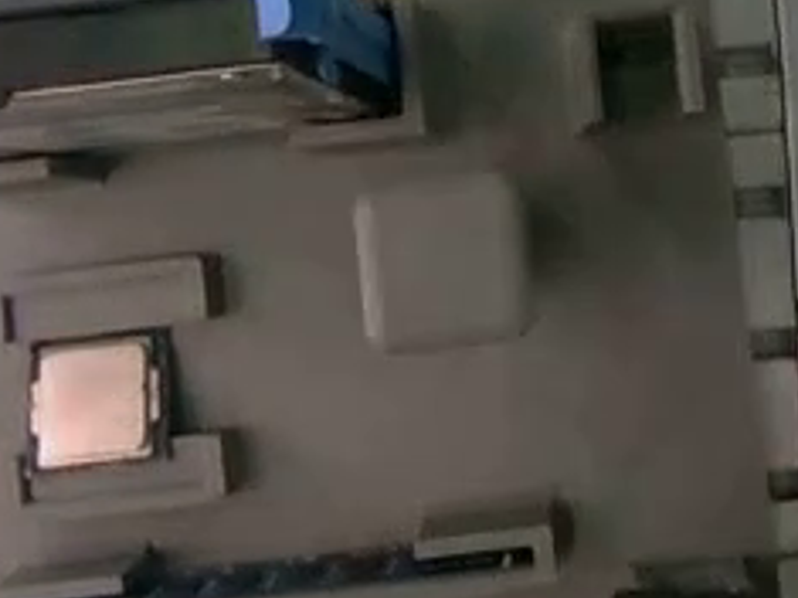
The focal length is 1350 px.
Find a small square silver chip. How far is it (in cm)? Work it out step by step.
Position in the image: (100, 389)
Endpoints: (32, 404), (161, 404)
Span in pixels = 161 - 32 = 129 px
Actual span ≈ 3.4 cm
Depth = focal length · actual span / span in pixels = 1350 · 3.4 / 129 = 35.6 cm
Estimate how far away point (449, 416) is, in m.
0.367
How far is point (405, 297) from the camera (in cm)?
23.1
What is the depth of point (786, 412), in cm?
37.6
